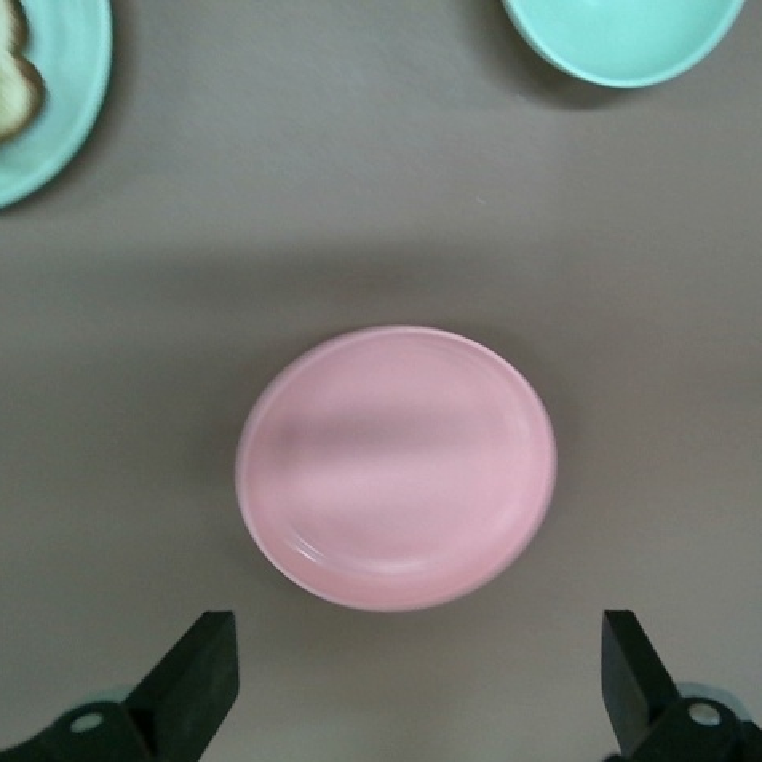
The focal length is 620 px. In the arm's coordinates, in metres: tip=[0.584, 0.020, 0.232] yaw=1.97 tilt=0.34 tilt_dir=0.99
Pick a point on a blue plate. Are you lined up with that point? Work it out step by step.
Blue plate: at (620, 43)
Where the gripper would land: (366, 357)
Offset right in the picture: about 0.148 m
Offset up in the picture: about 0.170 m
Picture right, in the arm's axes = (cos(yaw), sin(yaw)) = (cos(1.97), sin(1.97)) = (-0.389, 0.921)
Picture up, in the arm's axes = (-sin(yaw), cos(yaw)) = (-0.921, -0.389)
Move = offset right * picture right + offset up * picture up = 0.148 * (-0.389, 0.921) + 0.170 * (-0.921, -0.389) = (-0.214, 0.070) m
New position = tip + move = (0.584, 0.020) + (-0.214, 0.070) = (0.370, 0.090) m
Distance to move = sqrt((-0.214)^2 + 0.070^2) = 0.225 m
Lined up (within 0.02 m)? 0.225 >= 0.02, so no
